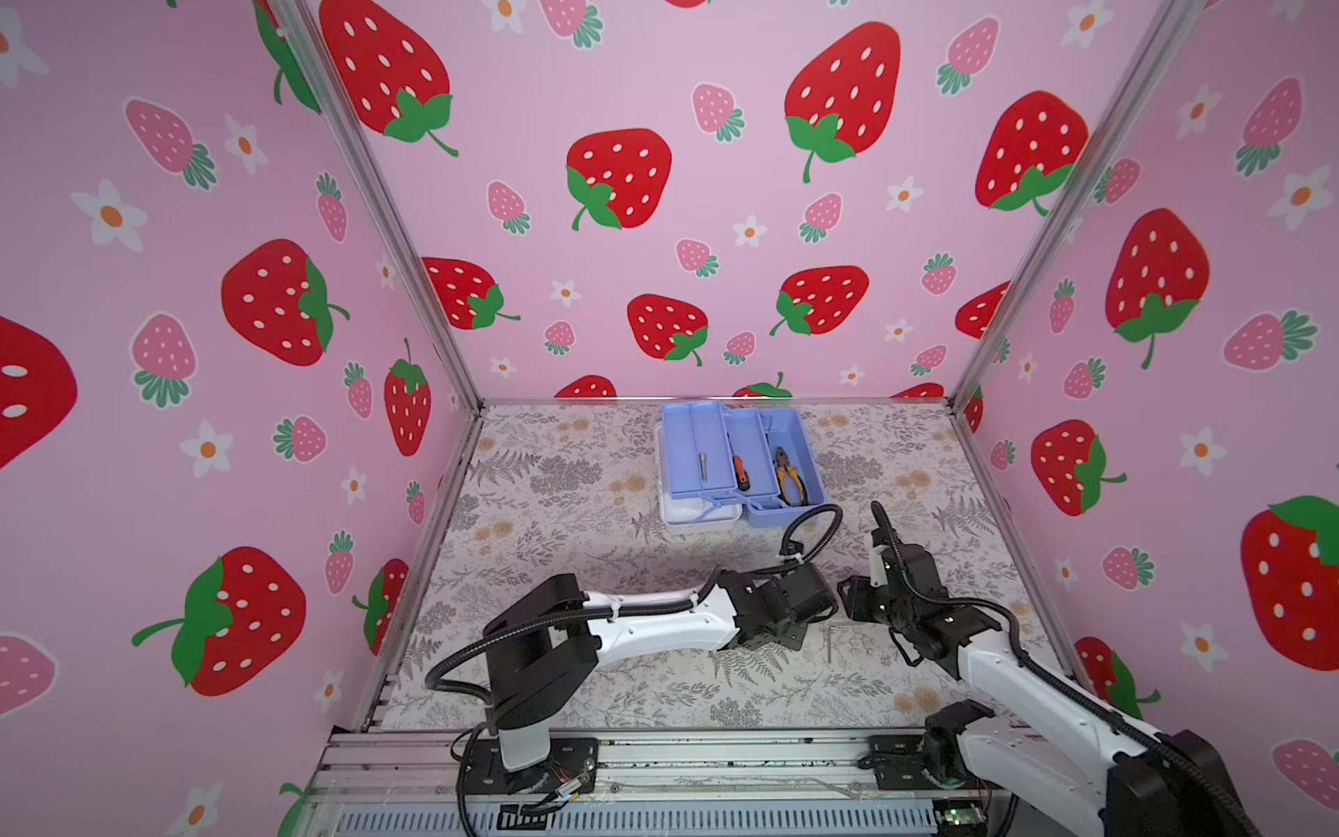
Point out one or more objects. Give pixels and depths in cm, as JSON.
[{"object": "orange handled pliers", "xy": [785, 469], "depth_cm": 109.1}, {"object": "orange screwdriver long", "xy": [740, 469], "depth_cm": 100.2}, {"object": "aluminium base rail", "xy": [390, 785], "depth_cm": 74.3}]
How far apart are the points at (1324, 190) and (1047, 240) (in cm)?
40.8
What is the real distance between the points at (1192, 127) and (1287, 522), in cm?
53.3
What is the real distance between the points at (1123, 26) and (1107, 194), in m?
0.226
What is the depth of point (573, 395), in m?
1.268
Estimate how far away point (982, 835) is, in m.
0.710
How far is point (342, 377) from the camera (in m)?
0.820
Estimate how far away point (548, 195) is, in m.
0.907
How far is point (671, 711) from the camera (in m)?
0.809
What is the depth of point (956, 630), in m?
0.612
